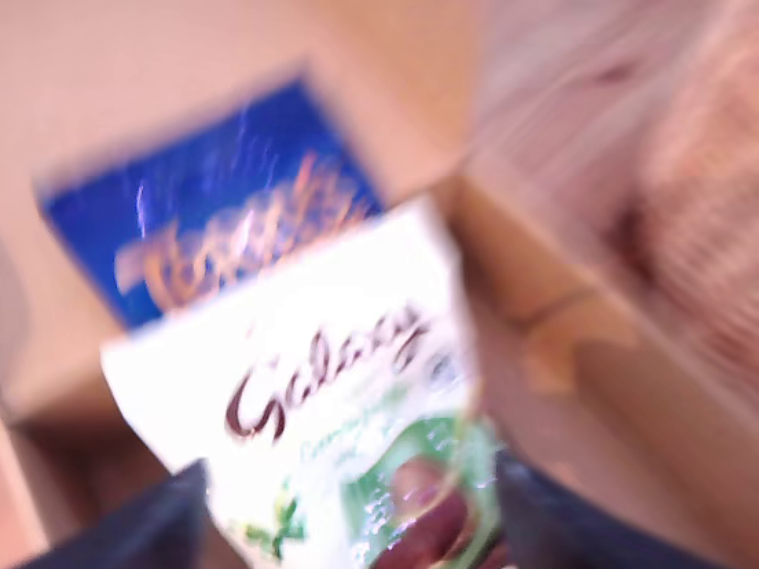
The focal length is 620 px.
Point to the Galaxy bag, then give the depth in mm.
[347, 440], 202 mm
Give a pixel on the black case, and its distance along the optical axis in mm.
I can't spot any black case.
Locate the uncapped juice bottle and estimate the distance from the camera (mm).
I can't see the uncapped juice bottle here.
